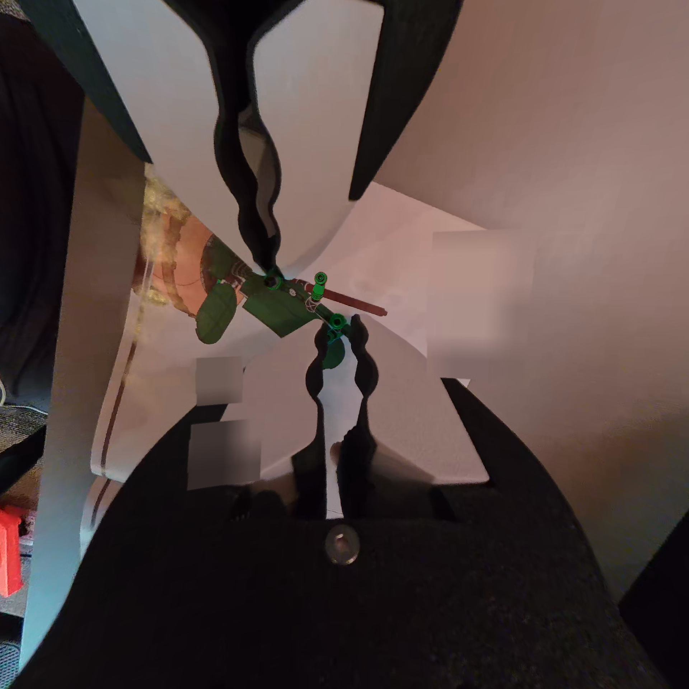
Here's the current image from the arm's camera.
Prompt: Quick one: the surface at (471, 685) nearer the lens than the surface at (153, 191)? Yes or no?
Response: Yes

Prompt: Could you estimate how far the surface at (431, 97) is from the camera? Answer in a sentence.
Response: From where the picture was taken, the surface at (431, 97) is about 12.5 cm away.

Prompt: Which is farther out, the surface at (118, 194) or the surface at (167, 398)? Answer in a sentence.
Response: Seen from the camera, of the surface at (118, 194) and the surface at (167, 398) the further one is the surface at (167, 398).

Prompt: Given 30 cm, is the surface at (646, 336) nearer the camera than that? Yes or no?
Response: Yes

